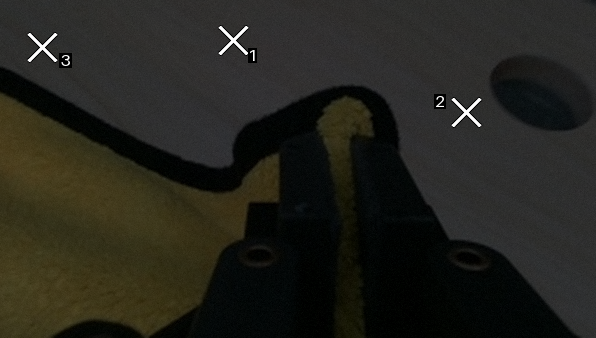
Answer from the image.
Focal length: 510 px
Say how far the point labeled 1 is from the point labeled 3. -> 100 mm
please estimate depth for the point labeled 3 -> 257 mm
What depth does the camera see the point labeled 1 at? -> 265 mm
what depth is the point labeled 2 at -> 242 mm
